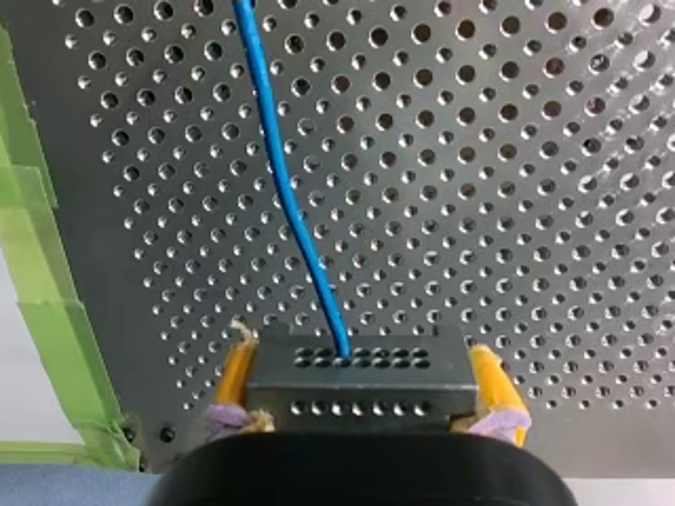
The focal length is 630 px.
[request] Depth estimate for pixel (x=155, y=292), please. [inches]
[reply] Around 15.4in
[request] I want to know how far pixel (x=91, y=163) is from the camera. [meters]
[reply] Around 0.352m
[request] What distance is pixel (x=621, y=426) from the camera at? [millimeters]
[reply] Around 398mm
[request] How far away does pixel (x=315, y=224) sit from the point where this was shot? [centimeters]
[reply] Around 35.3cm
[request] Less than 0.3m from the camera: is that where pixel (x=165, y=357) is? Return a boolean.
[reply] False
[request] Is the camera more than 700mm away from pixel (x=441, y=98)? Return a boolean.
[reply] False
